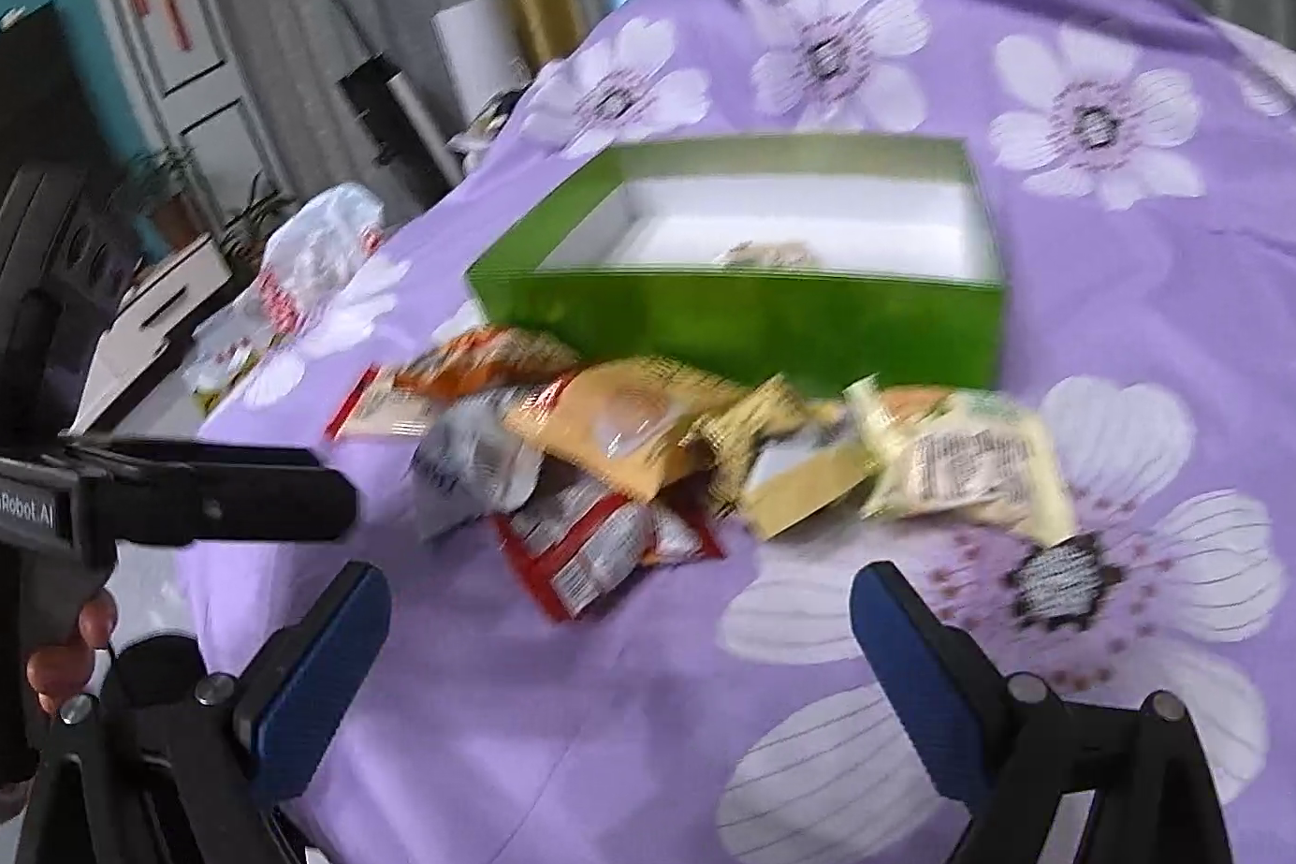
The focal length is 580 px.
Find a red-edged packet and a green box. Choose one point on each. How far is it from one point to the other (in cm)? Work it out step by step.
Red-edged packet: at (575, 544), depth ≈ 21.2 cm
Green box: at (658, 277), depth ≈ 25.1 cm
Gap across the image ≈ 11.4 cm
Depth gap = 25.1 − 21.2 = 3.9 cm
Distance = √(gap across the image² + depth gap²) = √(11.4² + 3.9²) = 12.0 cm
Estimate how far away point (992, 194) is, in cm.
38.0
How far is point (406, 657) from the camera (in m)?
0.202
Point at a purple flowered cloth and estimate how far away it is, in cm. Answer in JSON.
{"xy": [668, 801], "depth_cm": 14.4}
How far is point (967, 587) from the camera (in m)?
0.172
